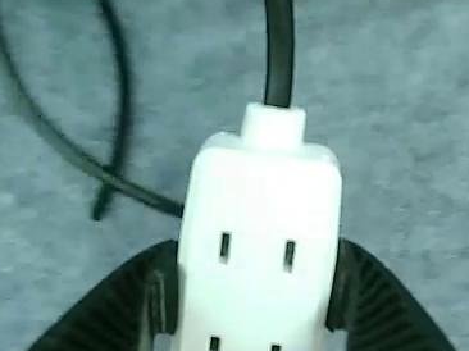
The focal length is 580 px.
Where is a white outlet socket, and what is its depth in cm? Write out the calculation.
Pixel: (258, 220)
Edges: (180, 237), (336, 259)
Apparent size = √((336 - 180)² + (259 - 237)²) = 158 px
Actual size ≈ 3.1 cm
Depth = focal length × actual size / apparent size = 580 × 3.1 / 158 = 11.4 cm
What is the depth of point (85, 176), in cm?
16.7
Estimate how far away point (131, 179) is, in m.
0.167
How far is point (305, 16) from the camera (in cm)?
14.8
